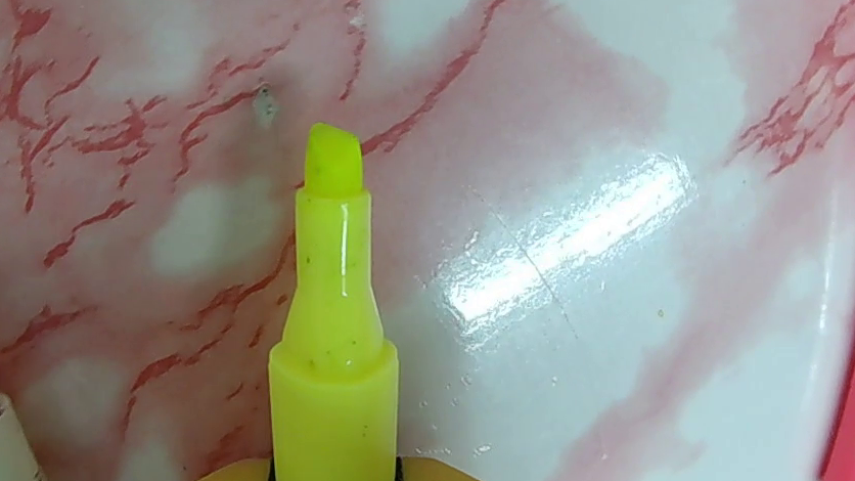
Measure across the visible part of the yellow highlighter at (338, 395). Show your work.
True size ≈ 1.5 cm
Edges: (269, 395), (398, 395)
Size in pixels = 398 - 269 = 129 px
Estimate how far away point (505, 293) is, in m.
0.092
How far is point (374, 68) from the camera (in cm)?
8.5
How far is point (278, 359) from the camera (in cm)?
7.6
